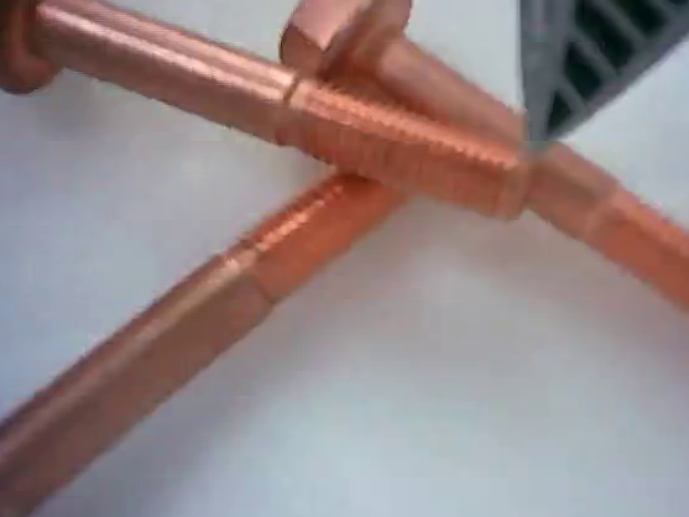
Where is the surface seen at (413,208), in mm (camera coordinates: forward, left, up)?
(160, -20, 14)

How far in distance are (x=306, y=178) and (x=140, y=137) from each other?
0.049 meters

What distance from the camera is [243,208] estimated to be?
0.165 metres

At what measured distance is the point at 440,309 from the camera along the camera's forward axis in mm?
170

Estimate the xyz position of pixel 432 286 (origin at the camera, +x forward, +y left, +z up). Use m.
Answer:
(0.168, -0.026, -0.008)

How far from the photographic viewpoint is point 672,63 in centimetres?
15.2

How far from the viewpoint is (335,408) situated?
0.590ft

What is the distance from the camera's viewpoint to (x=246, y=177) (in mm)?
162

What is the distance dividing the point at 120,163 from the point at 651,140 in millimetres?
151

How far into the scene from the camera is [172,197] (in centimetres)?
16.6

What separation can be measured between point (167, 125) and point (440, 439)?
0.128 m

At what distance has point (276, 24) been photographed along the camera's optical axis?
0.153m

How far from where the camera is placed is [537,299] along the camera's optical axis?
16.7 centimetres

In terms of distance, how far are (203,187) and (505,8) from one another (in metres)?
0.096

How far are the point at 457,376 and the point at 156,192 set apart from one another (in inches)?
4.24

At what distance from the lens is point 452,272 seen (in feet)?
0.547

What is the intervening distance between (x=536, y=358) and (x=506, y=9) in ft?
0.329

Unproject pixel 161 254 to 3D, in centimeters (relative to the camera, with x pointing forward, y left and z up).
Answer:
(17.1, 5.6, 0.1)
